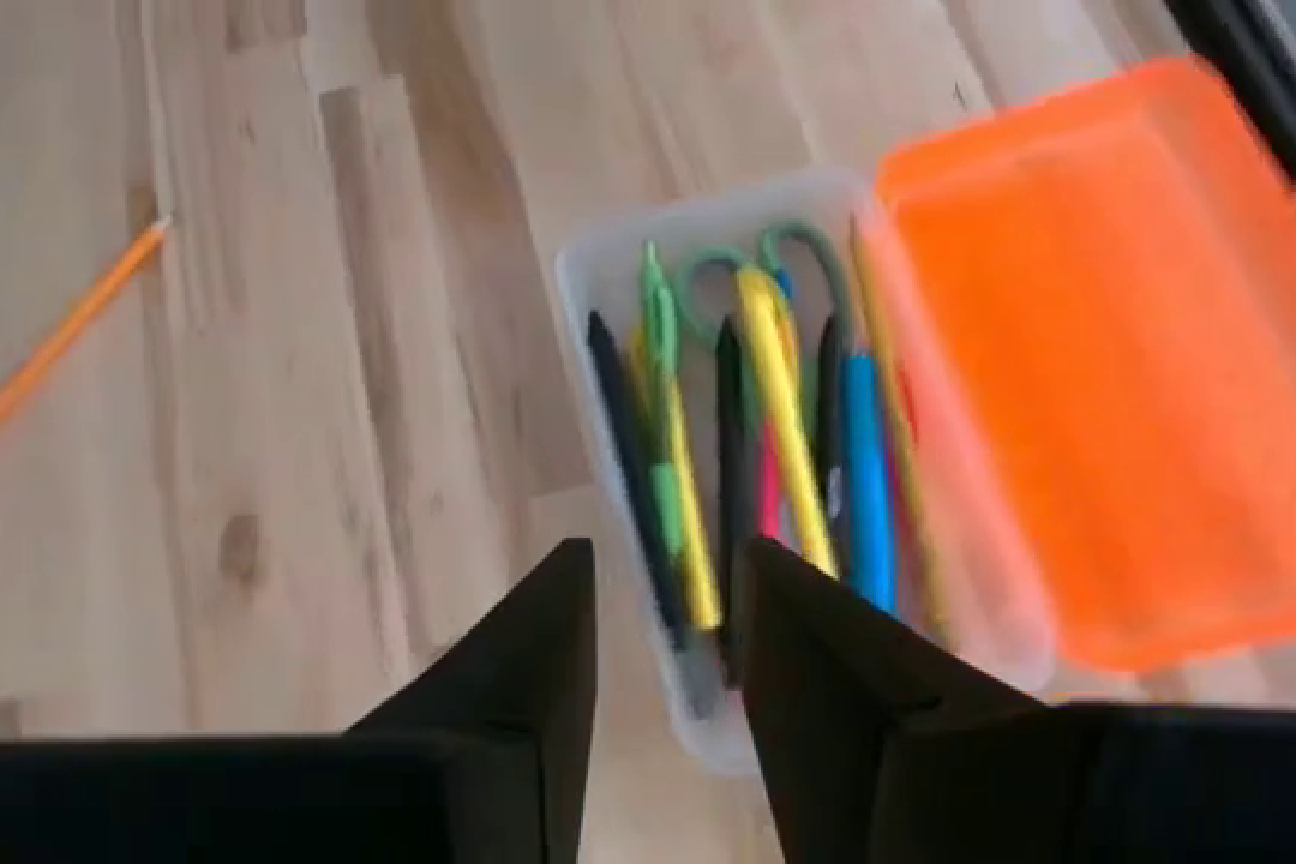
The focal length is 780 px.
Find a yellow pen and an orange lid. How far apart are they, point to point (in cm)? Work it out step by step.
Yellow pen: pixel (754, 284), depth ≈ 30.5 cm
Orange lid: pixel (1112, 236), depth ≈ 32.0 cm
Offset across the image ≈ 15.5 cm
Depth offset = 32.0 − 30.5 = 1.5 cm
Straight-line distance = √(offset across the image² + depth offset²) = √(15.5² + 1.5²) = 15.6 cm
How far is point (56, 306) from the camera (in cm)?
36.9
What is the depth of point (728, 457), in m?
0.309
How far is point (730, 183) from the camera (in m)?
0.359
